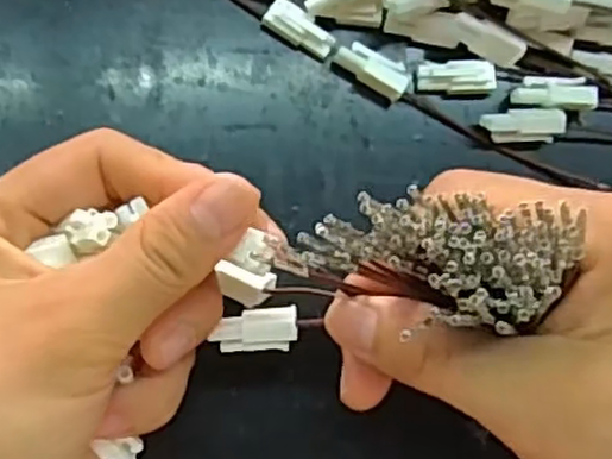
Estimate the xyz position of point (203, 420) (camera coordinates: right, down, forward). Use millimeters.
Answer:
(-33, 56, 256)

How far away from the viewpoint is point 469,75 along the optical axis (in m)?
0.275

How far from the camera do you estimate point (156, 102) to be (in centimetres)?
26.5

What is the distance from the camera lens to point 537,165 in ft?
0.920

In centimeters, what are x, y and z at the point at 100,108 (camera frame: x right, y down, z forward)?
(-6.9, -4.0, 26.1)

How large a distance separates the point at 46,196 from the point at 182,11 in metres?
0.098

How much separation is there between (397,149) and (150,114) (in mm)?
83

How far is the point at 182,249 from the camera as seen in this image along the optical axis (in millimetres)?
195

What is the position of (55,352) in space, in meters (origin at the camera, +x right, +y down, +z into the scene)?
(-0.056, 0.027, 0.181)

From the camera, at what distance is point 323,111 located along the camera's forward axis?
0.273 metres

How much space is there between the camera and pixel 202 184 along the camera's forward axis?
198mm

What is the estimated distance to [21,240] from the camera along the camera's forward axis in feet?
0.658

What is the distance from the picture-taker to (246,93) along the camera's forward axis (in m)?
0.269

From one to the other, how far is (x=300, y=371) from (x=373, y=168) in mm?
69

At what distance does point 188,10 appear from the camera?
0.883 ft
